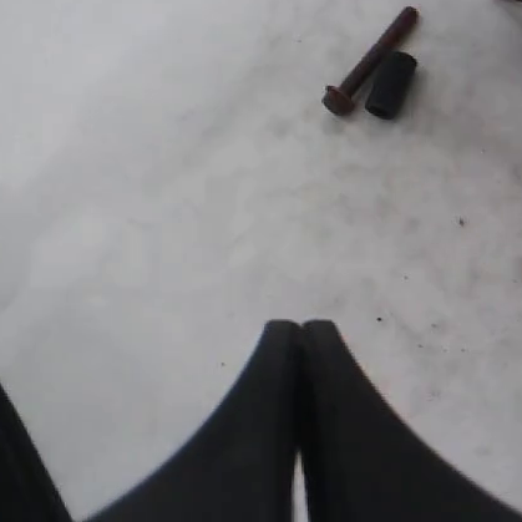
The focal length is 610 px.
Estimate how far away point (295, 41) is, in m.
0.378
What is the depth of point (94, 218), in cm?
39.9
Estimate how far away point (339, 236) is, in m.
0.319
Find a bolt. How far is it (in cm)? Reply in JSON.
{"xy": [339, 99], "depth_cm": 33.5}
